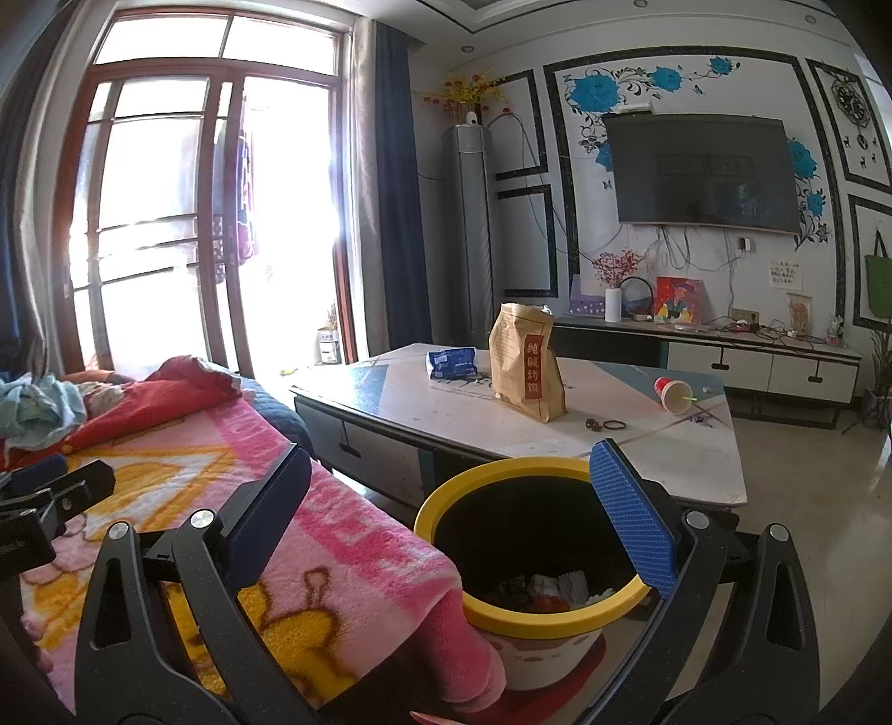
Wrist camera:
Actual length of the brown paper bag at (528, 383), please. Answer: 25.7 cm.
So how far is the brown paper bag at (528, 383) from the blue packet at (453, 363)? Answer: 39.6 cm.
How far back from the lens is the brown paper bag at (528, 383)? Answer: 73.9 cm.
Is the yellow-rimmed bin at (506, 520) or is the blue packet at (453, 363) the farther one from the camera? Answer: The blue packet.
